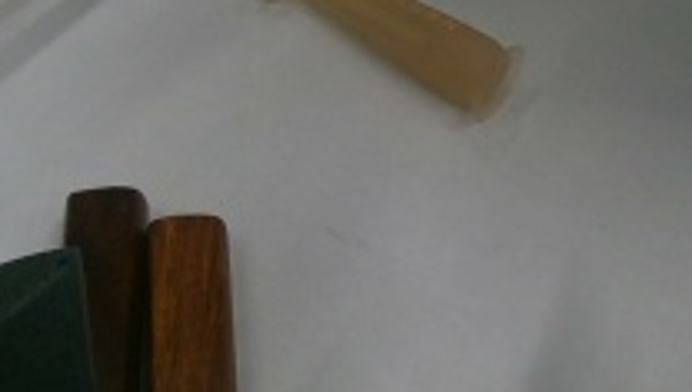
**What is the distance between the camera and the spot at pixel 420,151? Roughly is fine.**
18 cm

**How far away does the spot at pixel 257,181 sit from the point where this was shot? Roughly is fine.**
17 cm

**Say whether the spot at pixel 567,250 is located less than 10 cm from the camera that shot this.**
No

